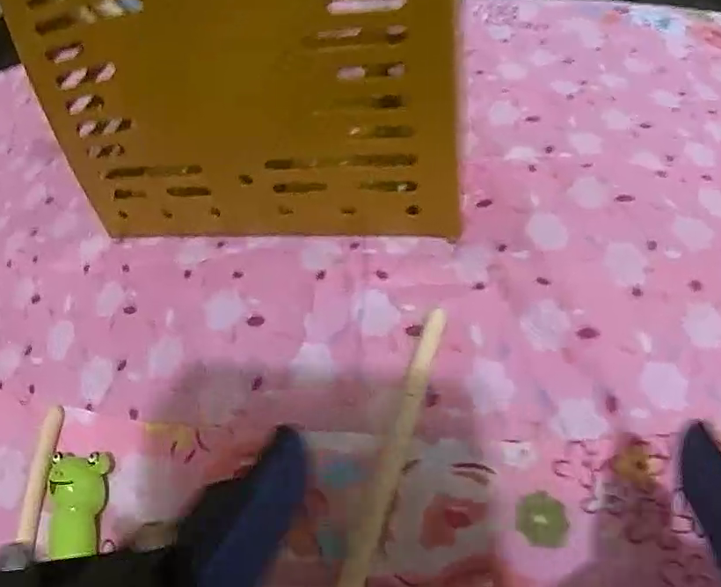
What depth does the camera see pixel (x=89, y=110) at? I'd estimate 17 cm.
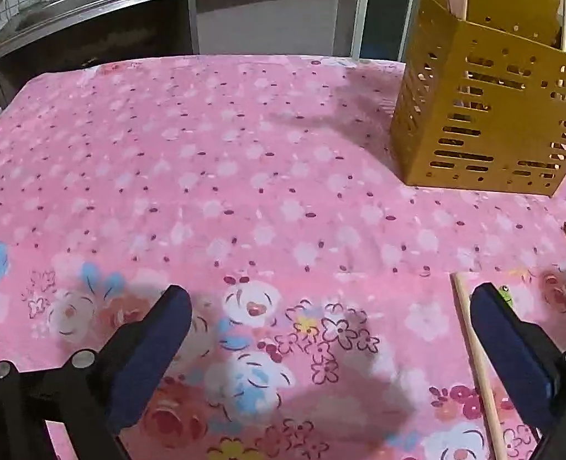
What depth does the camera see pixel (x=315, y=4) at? I'd estimate 98 cm.
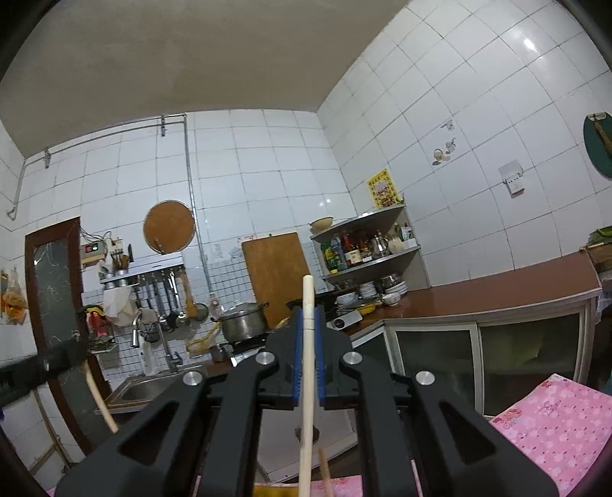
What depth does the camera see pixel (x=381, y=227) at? I'd estimate 172 cm.
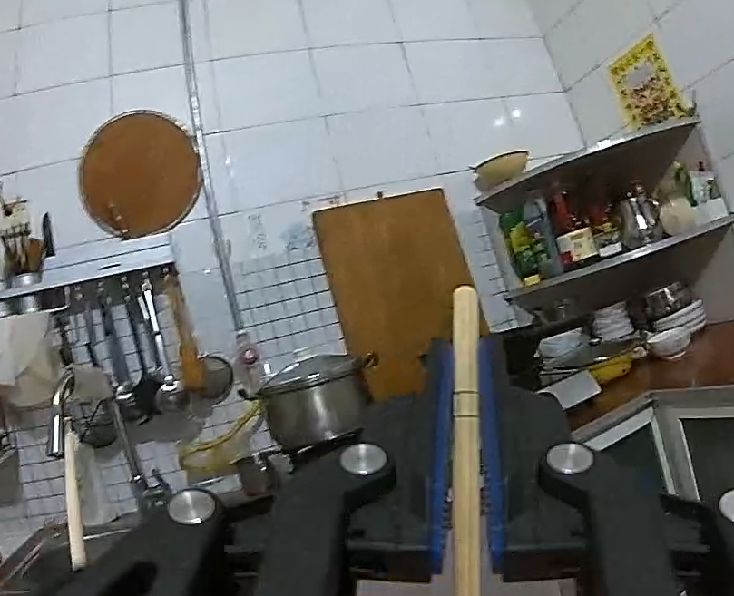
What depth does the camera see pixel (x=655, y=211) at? I'd estimate 143 cm.
